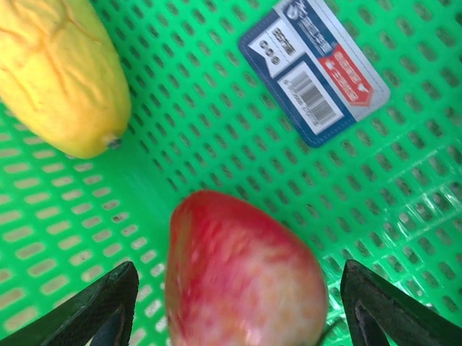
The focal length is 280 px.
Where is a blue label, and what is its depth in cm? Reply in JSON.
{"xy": [314, 68], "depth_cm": 10.8}
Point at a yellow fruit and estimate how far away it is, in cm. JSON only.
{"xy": [61, 72], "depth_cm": 9.6}
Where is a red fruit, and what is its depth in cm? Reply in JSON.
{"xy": [242, 274], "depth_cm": 9.3}
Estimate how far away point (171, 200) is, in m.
0.14
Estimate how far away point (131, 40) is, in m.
0.13
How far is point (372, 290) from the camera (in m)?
0.07
